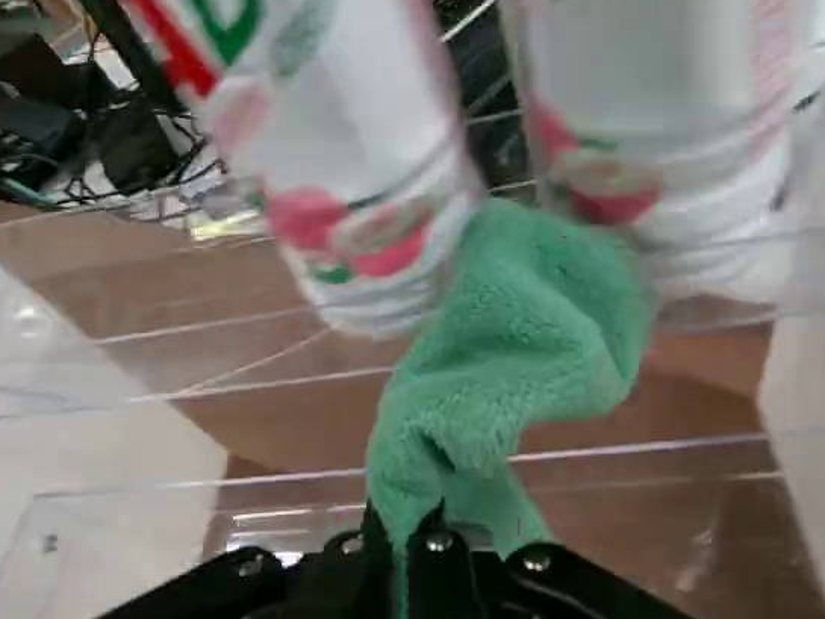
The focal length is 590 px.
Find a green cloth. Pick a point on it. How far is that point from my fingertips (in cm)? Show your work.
Where the fingertips would meet: pixel (414, 492), depth ≈ 15.6 cm
Green cloth: pixel (538, 336), depth ≈ 13.6 cm
Ahead = object depth - fingertip depth = 13.6 - 15.6 = -2.0 cm
Right of the fingertips ≈ 3.0 cm
Down from the fingertips ≈ -4.3 cm
Distance = sqrt(ahead^2 + right^2 + down^2) = sqrt((-2.0)^2 + 3.0^2 + (-4.3)^2) = 5.6 cm
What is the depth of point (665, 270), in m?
0.151
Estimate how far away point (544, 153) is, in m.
0.150
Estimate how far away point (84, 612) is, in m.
0.277
